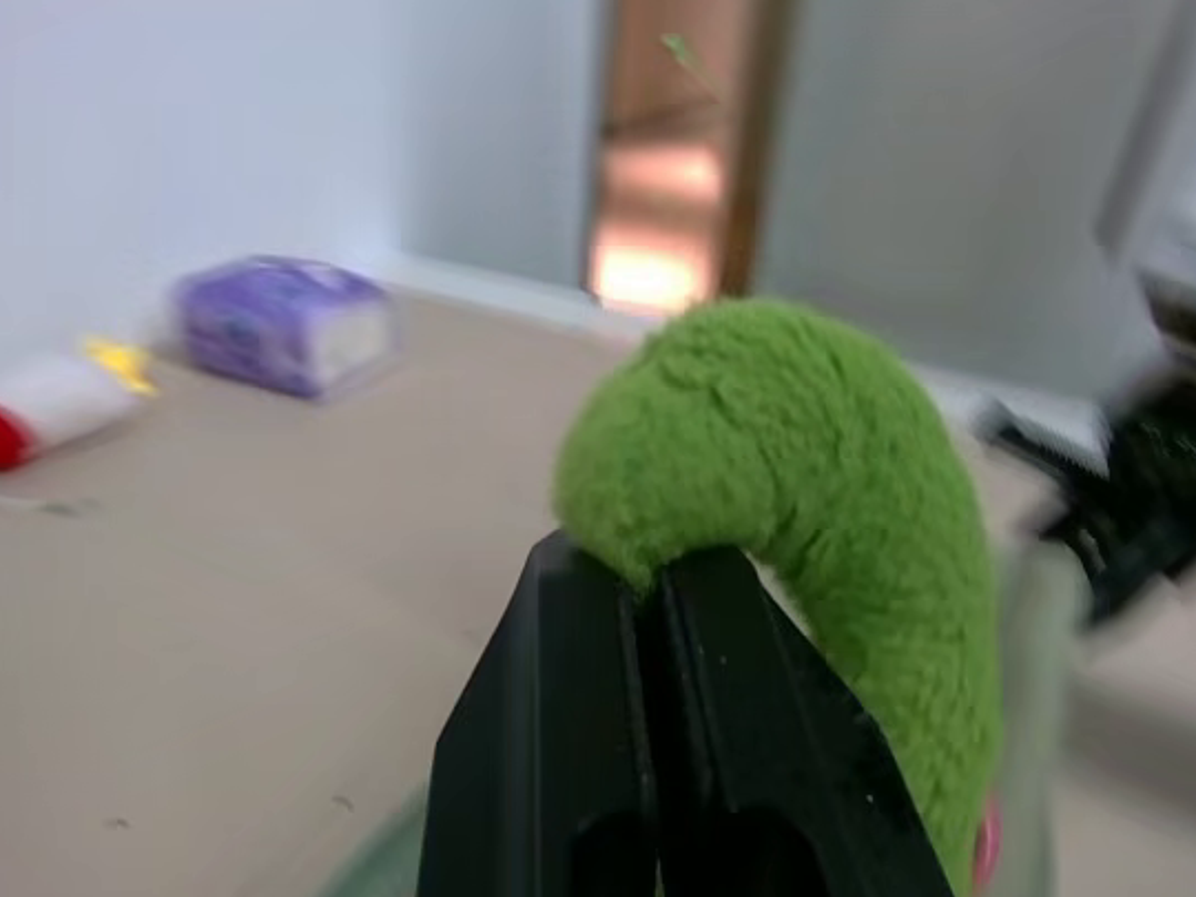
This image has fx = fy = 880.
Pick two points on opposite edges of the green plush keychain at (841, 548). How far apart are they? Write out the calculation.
Physical span ≈ 5.4 cm
Edges: (635, 355), (999, 696)
Span in pixels = √((999 − 635)² + (696 − 355)²) = 499 px
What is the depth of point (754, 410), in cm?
8.3
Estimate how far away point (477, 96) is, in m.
0.913
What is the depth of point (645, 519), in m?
0.080
